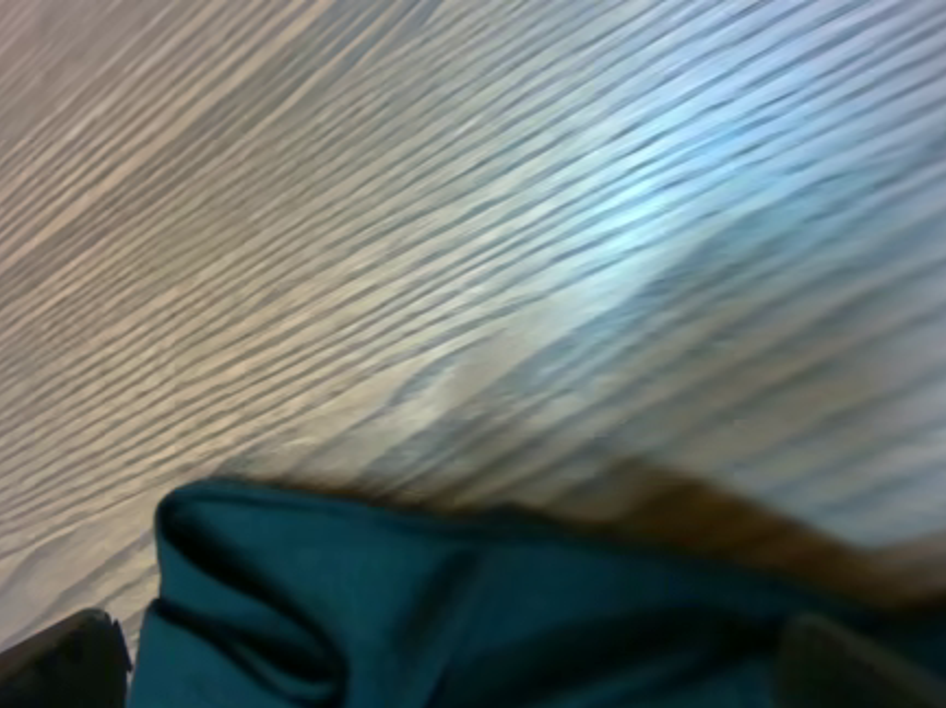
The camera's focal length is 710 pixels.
Tell me how far into the scene the garment at <383, 645> sits, measured from the camera. (Unit: centimeters) Leave out the unit.
Answer:
20.5
